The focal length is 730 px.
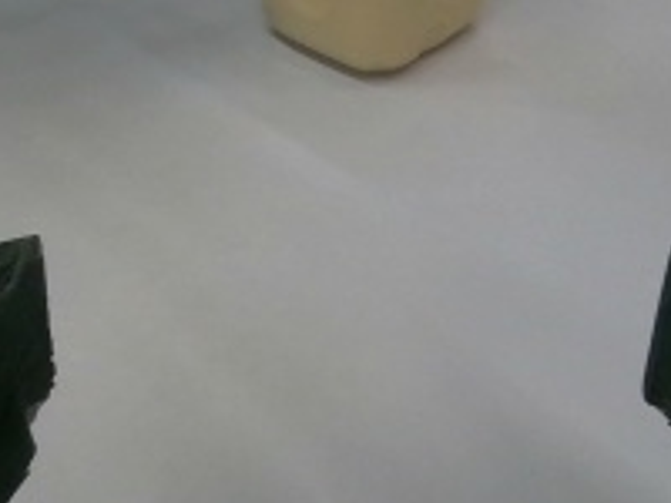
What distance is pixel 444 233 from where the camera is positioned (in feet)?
0.83

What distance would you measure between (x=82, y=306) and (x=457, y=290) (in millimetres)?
120

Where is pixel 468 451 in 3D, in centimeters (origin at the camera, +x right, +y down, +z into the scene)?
(3.5, 5.3, 19.8)

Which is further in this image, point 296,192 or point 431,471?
point 296,192

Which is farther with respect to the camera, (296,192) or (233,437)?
(296,192)

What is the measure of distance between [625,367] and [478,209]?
0.241 feet

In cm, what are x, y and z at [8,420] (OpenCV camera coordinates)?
(-3.7, 1.9, 8.0)

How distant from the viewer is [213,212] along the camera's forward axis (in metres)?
0.26

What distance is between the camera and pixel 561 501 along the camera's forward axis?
18.8 cm

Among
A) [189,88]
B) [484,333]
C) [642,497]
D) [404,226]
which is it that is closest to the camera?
[642,497]

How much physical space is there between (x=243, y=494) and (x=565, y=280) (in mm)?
122

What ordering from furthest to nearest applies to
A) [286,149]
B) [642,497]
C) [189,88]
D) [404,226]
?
[189,88], [286,149], [404,226], [642,497]

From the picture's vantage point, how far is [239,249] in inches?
9.74

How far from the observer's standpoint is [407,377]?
21.3 centimetres

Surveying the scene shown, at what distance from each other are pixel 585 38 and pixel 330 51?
11.9 cm

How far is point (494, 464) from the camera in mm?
195

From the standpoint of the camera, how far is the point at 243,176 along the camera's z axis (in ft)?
0.90

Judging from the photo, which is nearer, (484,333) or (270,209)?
(484,333)

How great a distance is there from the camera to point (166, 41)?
13.38 inches

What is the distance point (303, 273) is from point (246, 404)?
0.169 feet

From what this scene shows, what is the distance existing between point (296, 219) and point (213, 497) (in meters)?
0.10

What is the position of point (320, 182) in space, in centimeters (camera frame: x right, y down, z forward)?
(-0.6, -2.6, 27.1)

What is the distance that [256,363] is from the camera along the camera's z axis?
0.21 metres
